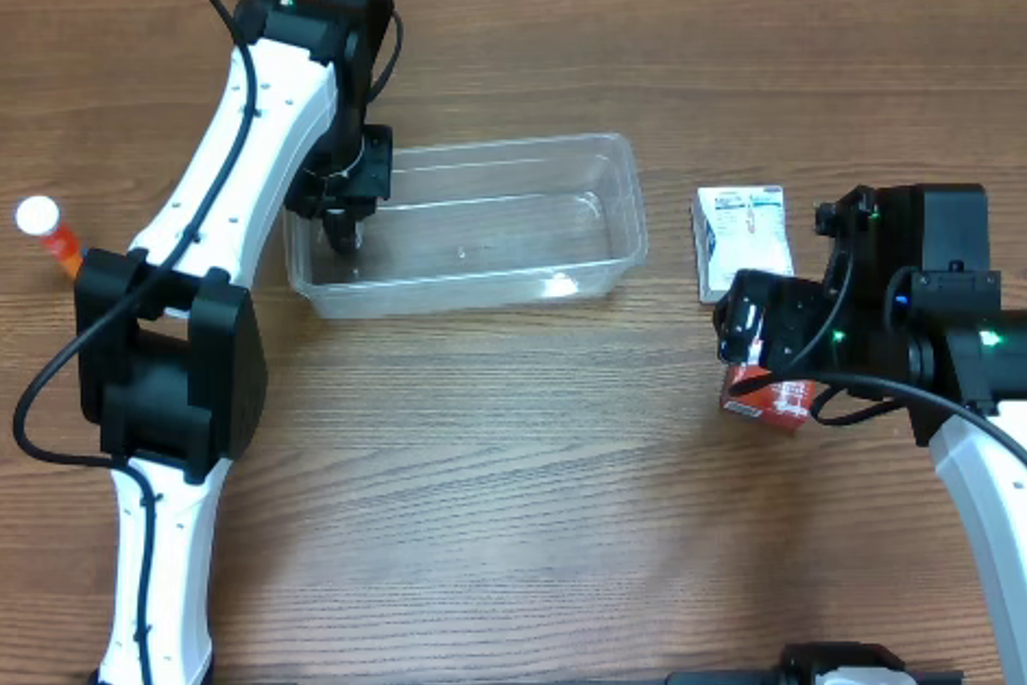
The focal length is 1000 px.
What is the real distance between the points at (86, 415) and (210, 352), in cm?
10.3
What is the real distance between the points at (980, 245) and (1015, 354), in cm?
8.3
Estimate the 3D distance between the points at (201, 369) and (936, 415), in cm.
38.3
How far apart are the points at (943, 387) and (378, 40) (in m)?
0.456
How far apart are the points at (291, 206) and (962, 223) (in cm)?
48.9
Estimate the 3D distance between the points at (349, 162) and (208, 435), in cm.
28.8
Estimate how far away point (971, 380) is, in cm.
48.8
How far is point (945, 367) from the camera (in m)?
0.498
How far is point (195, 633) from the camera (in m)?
0.673
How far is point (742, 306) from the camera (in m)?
0.688
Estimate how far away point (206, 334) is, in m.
0.523
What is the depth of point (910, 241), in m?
0.570
